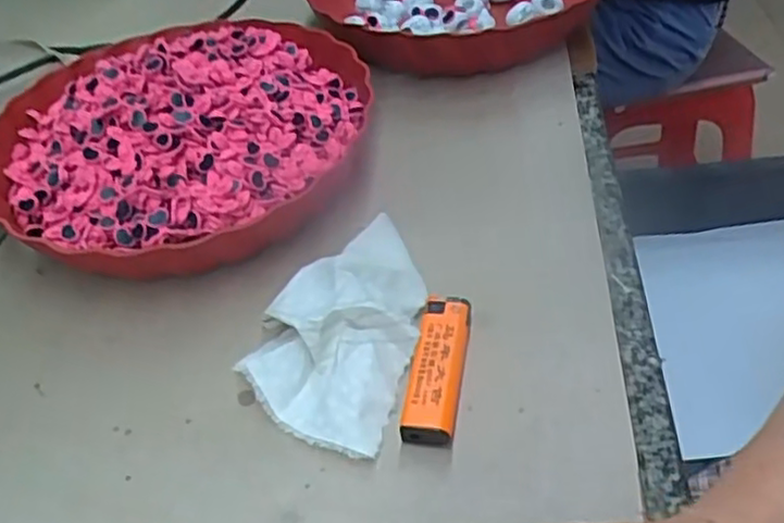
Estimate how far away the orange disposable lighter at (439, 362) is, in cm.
35.5
